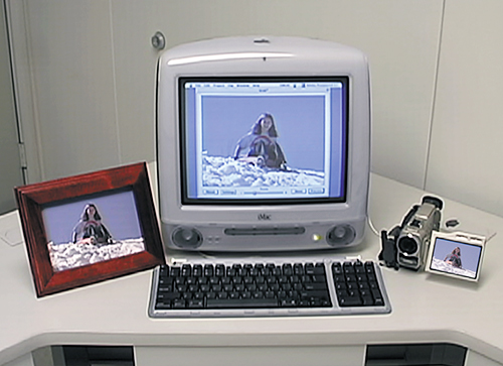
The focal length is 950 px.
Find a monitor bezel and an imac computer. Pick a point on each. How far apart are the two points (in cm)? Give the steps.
Monitor bezel: pixel (261, 79), depth ≈ 163.9 cm
Imac computer: pixel (262, 144), depth ≈ 166.8 cm
Offset across the image ≈ 11.1 cm
Depth offset = 166.8 - 163.9 = 2.9 cm
Straight-line distance = sqrt(offset across the image^2 + depth offset^2) = sqrt(11.1^2 + 2.9^2) = 11.5 cm
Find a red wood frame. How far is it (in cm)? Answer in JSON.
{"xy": [77, 190], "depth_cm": 162.9}
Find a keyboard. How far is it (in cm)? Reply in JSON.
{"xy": [267, 287], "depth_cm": 159.6}
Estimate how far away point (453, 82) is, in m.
1.972
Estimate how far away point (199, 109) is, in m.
1.651
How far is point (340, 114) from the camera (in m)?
1.664
